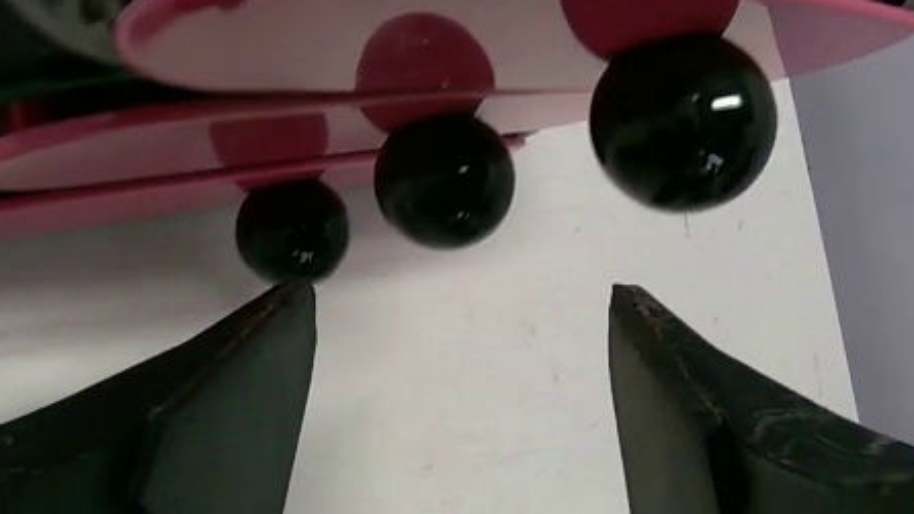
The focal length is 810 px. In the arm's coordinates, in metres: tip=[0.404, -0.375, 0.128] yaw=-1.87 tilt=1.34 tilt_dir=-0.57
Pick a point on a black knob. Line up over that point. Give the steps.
Black knob: at (681, 111)
Where the gripper would land: (167, 357)
Gap right in the picture ~ -0.002 m
Gap up in the picture ~ 0.022 m
Picture right, in the arm's axes = (cos(yaw), sin(yaw)) = (cos(-1.87), sin(-1.87)) = (-0.295, -0.956)
Picture up, in the arm's axes = (-sin(yaw), cos(yaw)) = (0.956, -0.295)
Move = gap right * picture right + gap up * picture up = -0.002 * (-0.295, -0.956) + 0.022 * (0.956, -0.295) = (0.022, -0.005) m
Goal = tip + move = (0.404, -0.375) + (0.022, -0.005) = (0.426, -0.380) m
Length of the move = sqrt(0.022**2 + (-0.005)**2) = 0.023 m
Lined up before moving (within 0.02 m)? 0.023 >= 0.02, so no
